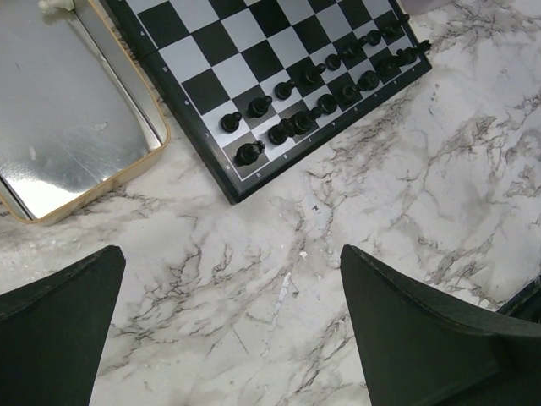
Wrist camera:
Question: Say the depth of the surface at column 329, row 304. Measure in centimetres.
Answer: 35.7 centimetres

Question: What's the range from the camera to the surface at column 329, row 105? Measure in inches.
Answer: 13.8 inches

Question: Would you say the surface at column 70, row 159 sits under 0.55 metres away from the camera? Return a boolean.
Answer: True

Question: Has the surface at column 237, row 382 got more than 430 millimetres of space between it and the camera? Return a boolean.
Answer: False

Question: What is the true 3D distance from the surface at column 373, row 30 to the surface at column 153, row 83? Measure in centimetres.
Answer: 23.5 centimetres

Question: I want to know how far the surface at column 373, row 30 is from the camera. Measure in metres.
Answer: 0.387 metres

